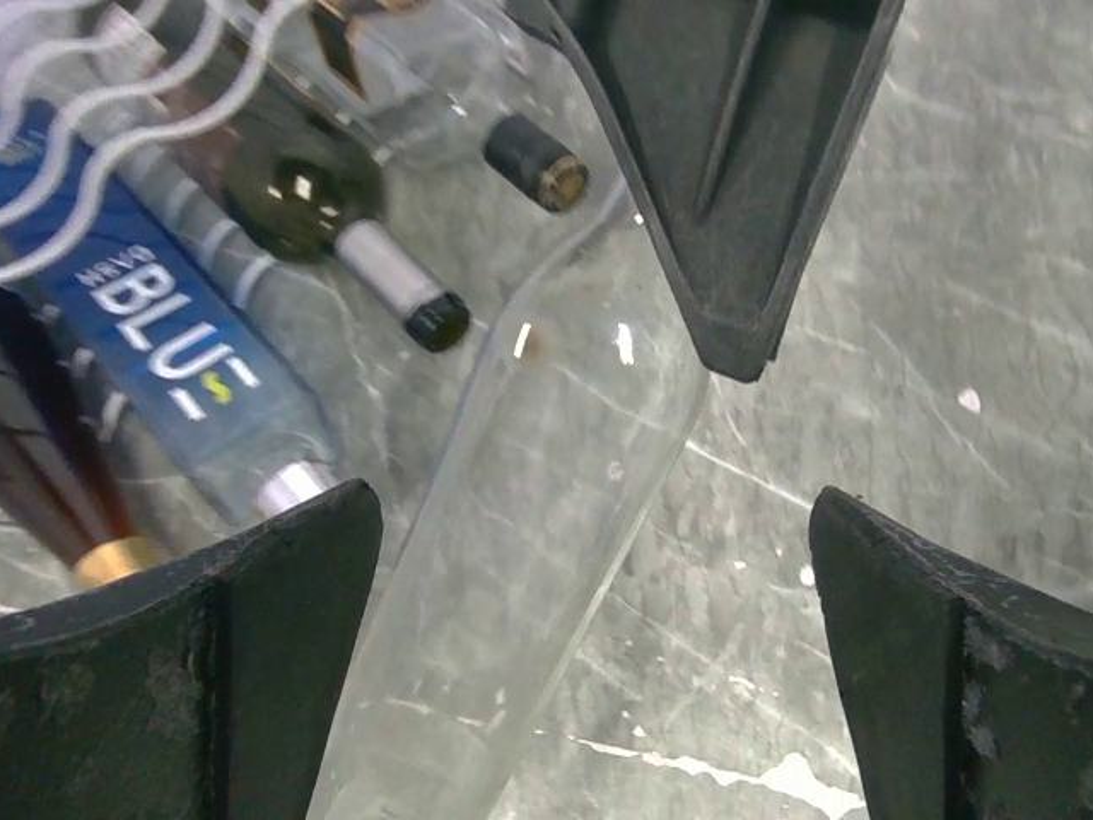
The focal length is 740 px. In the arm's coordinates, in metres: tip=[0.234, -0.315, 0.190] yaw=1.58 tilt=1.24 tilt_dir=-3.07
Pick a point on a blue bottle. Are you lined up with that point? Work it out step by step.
Blue bottle: at (159, 327)
Where the gripper would land if lowered vertically: (684, 596)
Error right in the picture ~ -0.220 m
Error up in the picture ~ 0.108 m
Picture right, in the arm's axes = (cos(yaw), sin(yaw)) = (cos(1.58), sin(1.58)) = (-0.009, 1.000)
Picture up, in the arm's axes = (-sin(yaw), cos(yaw)) = (-1.000, -0.009)
Move = error right * picture right + error up * picture up = -0.220 * (-0.009, 1.000) + 0.108 * (-1.000, -0.009) = (-0.106, -0.221) m
Goal = tip + move = (0.234, -0.315) + (-0.106, -0.221) = (0.128, -0.536) m
Distance to move = sqrt((-0.106)**2 + (-0.221)**2) = 0.245 m
Lined up (within 0.02 m)? 0.245 >= 0.02, so no
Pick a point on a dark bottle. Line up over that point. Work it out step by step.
Dark bottle: at (5, 429)
Where the gripper would land if lowered vertically: (684, 596)
Error right in the picture ~ -0.308 m
Error up in the picture ~ 0.071 m
Picture right, in the arm's axes = (cos(yaw), sin(yaw)) = (cos(1.58), sin(1.58)) = (-0.009, 1.000)
Picture up, in the arm's axes = (-sin(yaw), cos(yaw)) = (-1.000, -0.009)
Move = error right * picture right + error up * picture up = -0.308 * (-0.009, 1.000) + 0.071 * (-1.000, -0.009) = (-0.068, -0.309) m
Goal = tip + move = (0.234, -0.315) + (-0.068, -0.309) = (0.166, -0.624) m
Distance to move = sqrt((-0.068)**2 + (-0.309)**2) = 0.316 m
Lined up to begin with (within 0.02 m)? 0.316 >= 0.02, so no
